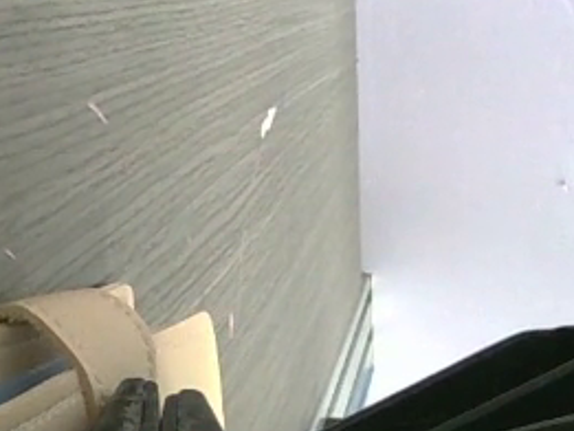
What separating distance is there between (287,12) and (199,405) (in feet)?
0.96

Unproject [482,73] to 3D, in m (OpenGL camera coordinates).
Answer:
(0.124, 0.091, -0.646)

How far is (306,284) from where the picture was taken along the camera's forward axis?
0.44 metres

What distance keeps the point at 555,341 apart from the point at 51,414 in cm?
9.0

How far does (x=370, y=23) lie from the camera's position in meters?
0.65

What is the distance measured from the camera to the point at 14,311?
0.461 ft

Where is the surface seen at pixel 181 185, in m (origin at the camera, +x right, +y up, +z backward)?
(-0.029, 0.008, -0.252)

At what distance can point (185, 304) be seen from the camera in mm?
258

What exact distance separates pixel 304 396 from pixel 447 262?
27.3 centimetres

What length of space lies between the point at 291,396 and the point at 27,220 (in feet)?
0.85

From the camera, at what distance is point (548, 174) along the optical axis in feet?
2.16

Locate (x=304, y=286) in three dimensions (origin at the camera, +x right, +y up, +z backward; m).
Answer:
(0.007, -0.033, -0.441)

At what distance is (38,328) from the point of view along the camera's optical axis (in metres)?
0.14

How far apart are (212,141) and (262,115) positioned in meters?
0.07

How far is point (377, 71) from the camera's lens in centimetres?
65.5

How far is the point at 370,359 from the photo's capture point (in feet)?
2.28

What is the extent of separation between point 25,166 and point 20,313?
0.108 ft

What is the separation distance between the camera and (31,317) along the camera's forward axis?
139mm
